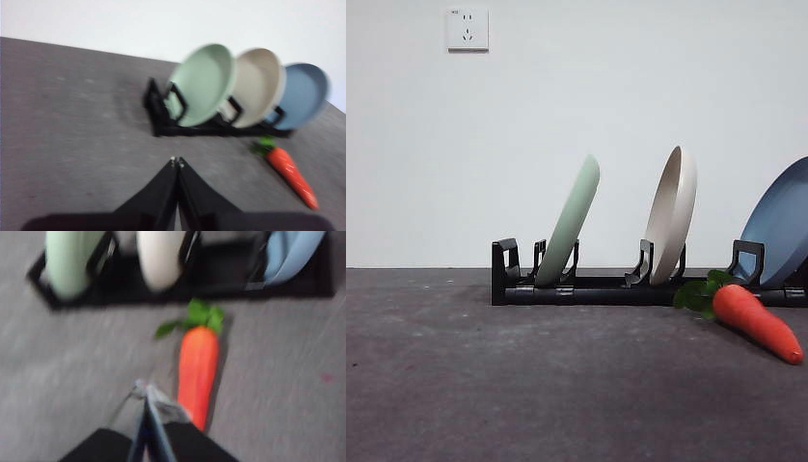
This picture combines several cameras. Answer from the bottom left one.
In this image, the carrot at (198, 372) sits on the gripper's right.
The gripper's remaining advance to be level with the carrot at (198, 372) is 0.21 m.
